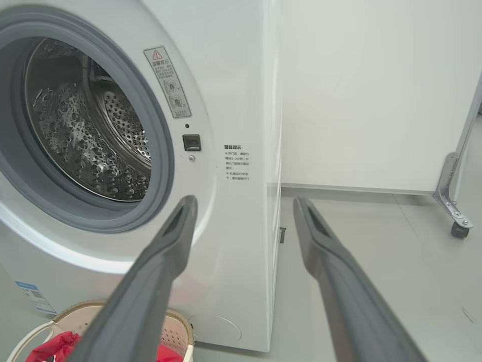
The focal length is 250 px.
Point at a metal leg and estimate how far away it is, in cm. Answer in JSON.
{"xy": [462, 225], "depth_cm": 71.1}
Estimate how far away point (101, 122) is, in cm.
66.7
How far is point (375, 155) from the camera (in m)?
0.824
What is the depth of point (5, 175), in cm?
37.7
